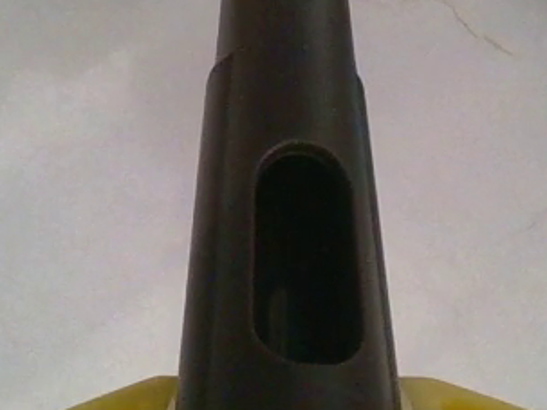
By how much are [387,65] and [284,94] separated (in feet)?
0.996

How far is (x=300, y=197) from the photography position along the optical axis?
91mm

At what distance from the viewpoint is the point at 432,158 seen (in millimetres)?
405

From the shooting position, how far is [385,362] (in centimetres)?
8.1

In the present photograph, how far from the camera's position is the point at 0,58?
0.293 m

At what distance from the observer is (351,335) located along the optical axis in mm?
81

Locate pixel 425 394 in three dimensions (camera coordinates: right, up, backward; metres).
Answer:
(0.018, -0.022, -0.086)

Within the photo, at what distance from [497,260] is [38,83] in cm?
28.6

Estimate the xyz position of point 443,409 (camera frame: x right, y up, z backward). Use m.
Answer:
(0.019, -0.023, -0.083)

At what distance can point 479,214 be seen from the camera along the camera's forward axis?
0.427 m

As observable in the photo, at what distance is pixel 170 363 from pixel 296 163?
0.268 m

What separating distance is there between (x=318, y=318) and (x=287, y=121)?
2.5 centimetres

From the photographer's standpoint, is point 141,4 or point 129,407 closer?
point 129,407

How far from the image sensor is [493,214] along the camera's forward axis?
0.432 m

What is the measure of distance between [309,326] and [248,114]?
28 mm

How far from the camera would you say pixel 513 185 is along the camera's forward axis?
43.7 cm

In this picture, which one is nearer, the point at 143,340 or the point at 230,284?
the point at 230,284

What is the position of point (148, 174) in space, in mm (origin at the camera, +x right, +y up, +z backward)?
(-57, 14, -328)

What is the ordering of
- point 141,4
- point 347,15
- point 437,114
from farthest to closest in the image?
point 437,114 > point 141,4 > point 347,15

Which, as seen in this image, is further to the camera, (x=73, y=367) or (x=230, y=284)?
(x=73, y=367)

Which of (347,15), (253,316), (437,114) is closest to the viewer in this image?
(253,316)

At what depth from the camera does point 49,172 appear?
307mm
